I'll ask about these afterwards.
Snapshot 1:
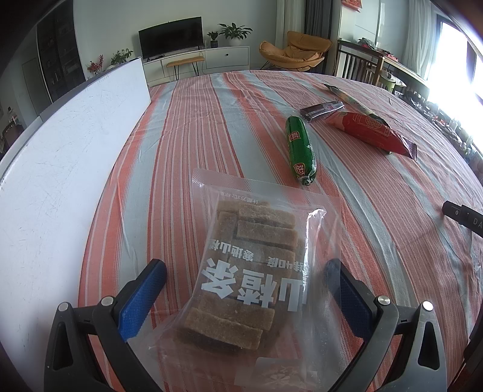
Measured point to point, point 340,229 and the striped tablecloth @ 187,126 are 8.2 in apart.
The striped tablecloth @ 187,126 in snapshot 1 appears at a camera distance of 8.5 in.
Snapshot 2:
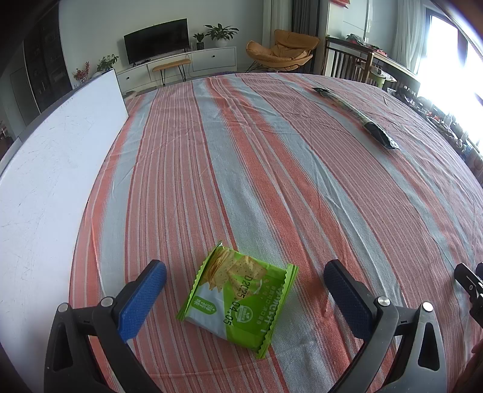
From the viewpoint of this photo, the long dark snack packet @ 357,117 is 9.0 in away.
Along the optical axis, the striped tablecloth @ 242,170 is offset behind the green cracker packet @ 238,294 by 2.8 in.
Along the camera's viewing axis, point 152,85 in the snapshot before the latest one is 76.2 in out.
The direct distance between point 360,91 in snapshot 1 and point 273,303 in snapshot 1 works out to 22.6 in.
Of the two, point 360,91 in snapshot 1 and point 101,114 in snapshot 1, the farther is point 360,91 in snapshot 1.
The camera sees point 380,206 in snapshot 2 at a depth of 5.6 in.
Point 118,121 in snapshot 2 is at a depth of 8.7 in.
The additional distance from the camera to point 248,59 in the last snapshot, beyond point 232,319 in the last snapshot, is 75.8 in.
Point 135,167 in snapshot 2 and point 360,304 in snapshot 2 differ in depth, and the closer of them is point 360,304 in snapshot 2.
